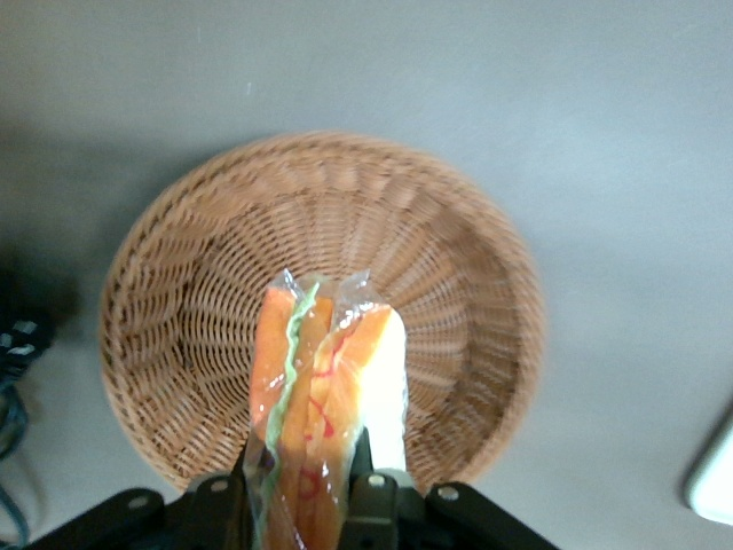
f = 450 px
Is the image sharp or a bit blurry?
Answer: The image is a bit blurry.
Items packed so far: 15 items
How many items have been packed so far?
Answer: 15 items have been packed so far.
Distance from the sandwich at (323, 384) to the surface at (86, 207)?
Answer: about 0.254 m
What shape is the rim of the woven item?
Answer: Round, like a circle
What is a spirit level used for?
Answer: A spirit level is used to check whether a surface is level or upright.
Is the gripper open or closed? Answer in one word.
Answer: Closed
